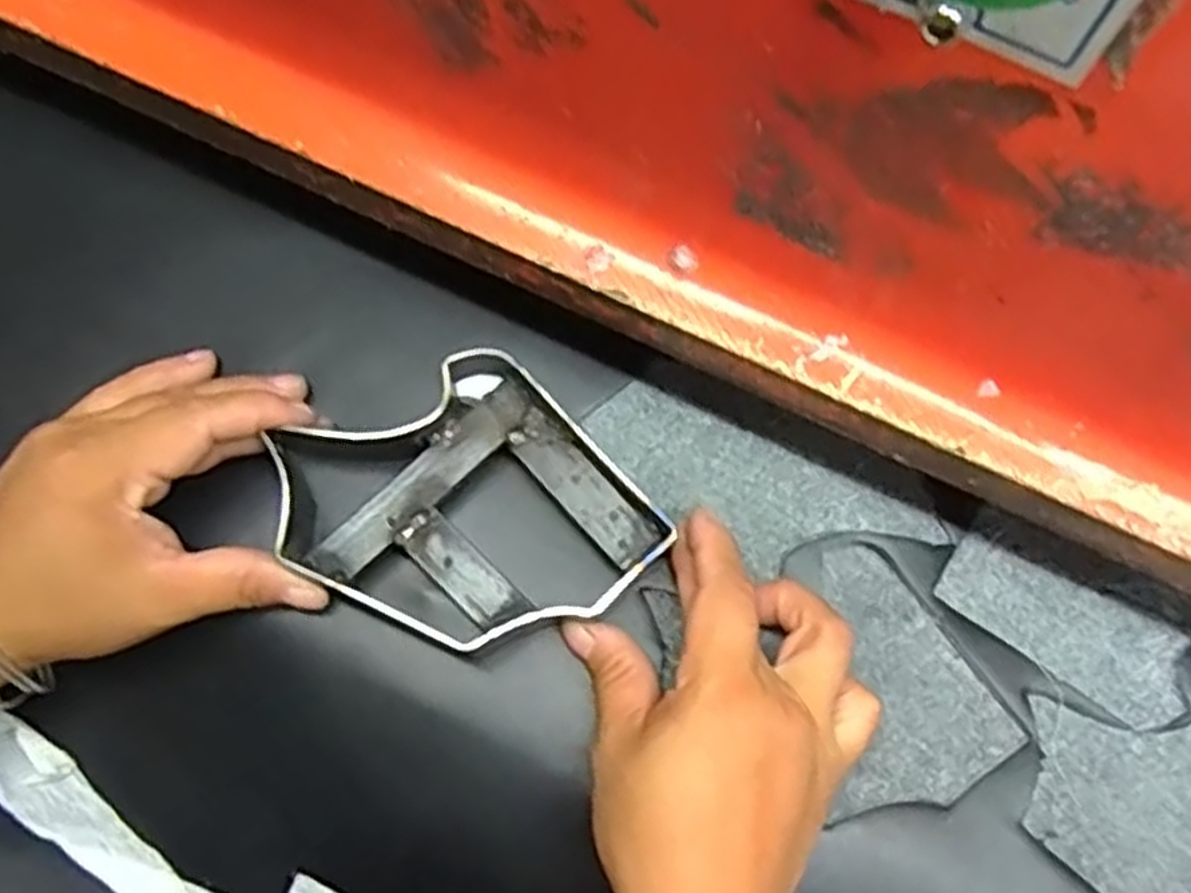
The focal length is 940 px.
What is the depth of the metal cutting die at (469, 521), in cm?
34.6
